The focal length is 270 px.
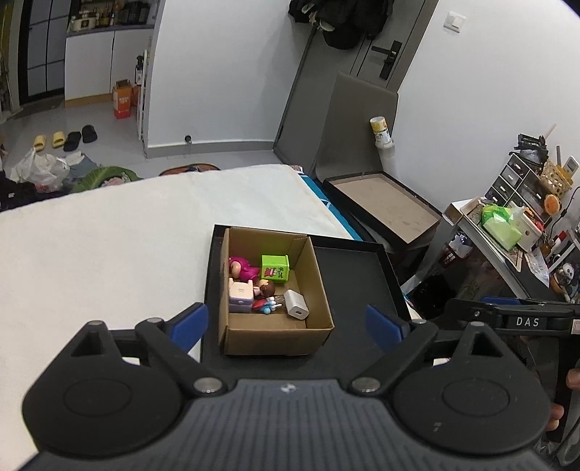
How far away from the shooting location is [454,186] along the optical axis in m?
0.916

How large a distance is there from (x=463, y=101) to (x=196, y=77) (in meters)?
1.375

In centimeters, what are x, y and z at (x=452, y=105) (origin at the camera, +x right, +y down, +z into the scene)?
(66.1, -54.3, 82.5)

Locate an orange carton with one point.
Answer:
(121, 99)

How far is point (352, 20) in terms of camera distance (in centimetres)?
95.8

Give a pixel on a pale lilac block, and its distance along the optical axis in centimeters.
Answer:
(241, 295), 43.9 centimeters

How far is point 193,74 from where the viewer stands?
1273 millimetres

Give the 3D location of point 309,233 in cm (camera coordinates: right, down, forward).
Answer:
(5.6, -2.2, 67.7)

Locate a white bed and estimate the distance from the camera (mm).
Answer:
[109, 246], 480 mm

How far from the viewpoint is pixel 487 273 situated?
72.0 cm

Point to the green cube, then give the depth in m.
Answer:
(276, 267), 0.497 m

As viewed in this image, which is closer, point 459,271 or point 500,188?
point 500,188

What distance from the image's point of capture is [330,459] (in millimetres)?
37

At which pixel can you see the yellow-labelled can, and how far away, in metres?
[380, 127], 0.982 metres

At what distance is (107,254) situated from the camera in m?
0.467

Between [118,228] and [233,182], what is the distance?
351 mm

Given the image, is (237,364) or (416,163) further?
(416,163)

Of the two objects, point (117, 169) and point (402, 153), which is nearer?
point (402, 153)

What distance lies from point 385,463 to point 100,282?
1.764ft

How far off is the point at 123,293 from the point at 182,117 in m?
1.382

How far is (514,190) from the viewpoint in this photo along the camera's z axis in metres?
0.601

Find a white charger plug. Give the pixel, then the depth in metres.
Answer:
(296, 308), 0.456 metres

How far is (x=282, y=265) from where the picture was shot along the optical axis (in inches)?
19.71
